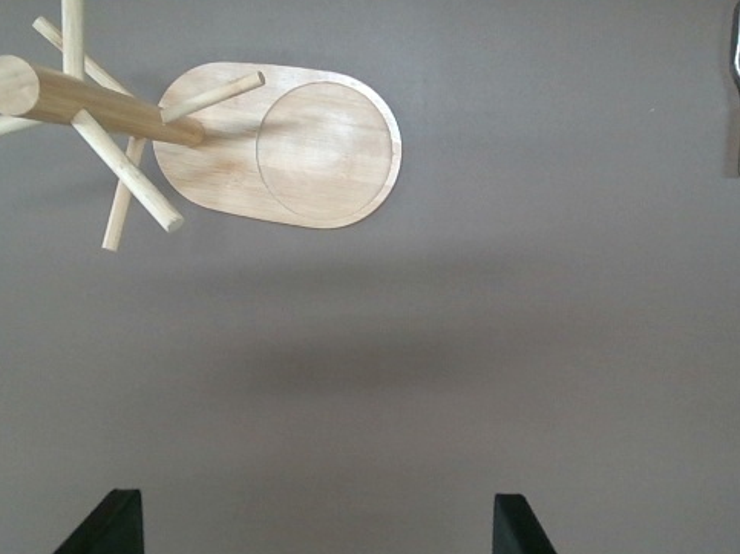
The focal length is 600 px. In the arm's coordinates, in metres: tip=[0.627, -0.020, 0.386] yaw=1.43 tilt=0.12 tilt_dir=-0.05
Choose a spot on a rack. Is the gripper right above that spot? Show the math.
Rack: at (95, 103)
Going straight down, the gripper lands at: (342, 256)
Gap right in the picture ~ -0.118 m
Gap up in the picture ~ 0.122 m
Picture right, in the arm's axes = (cos(yaw), sin(yaw)) = (cos(1.43), sin(1.43)) = (0.140, 0.990)
Picture up, in the arm's axes = (-sin(yaw), cos(yaw)) = (-0.990, 0.140)
Move = gap right * picture right + gap up * picture up = -0.118 * (0.140, 0.990) + 0.122 * (-0.990, 0.140) = (-0.137, -0.100) m
Target = tip + move = (0.627, -0.020) + (-0.137, -0.100) = (0.490, -0.120) m
Distance to move = sqrt((-0.137)**2 + (-0.100)**2) = 0.170 m
Lined up (within 0.02 m)? 0.170 >= 0.02, so no
